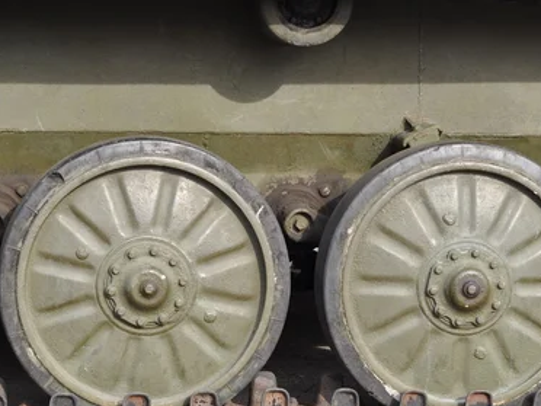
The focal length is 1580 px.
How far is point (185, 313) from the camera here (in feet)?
18.1

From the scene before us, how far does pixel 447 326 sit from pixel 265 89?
109cm

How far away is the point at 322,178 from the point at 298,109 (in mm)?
283

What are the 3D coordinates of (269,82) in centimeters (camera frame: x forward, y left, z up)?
(579, 0, 44)

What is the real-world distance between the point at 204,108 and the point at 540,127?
4.15ft

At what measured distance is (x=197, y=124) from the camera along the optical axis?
5789mm

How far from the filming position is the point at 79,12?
223 inches

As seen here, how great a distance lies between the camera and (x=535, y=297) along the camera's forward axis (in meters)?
5.59

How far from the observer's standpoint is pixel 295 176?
5.92 m

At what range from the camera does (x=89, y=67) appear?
5.70 m

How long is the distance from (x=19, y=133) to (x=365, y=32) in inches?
51.8

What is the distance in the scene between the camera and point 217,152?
19.2 ft

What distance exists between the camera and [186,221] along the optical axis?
18.0 feet

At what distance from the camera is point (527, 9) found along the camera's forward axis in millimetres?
5831

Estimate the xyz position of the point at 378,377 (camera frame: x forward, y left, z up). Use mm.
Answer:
(5540, -380, -612)

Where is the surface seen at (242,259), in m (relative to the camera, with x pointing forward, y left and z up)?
(5.53, 0.10, -0.20)

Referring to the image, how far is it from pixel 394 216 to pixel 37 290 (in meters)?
1.26

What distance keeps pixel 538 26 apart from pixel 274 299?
1427 mm
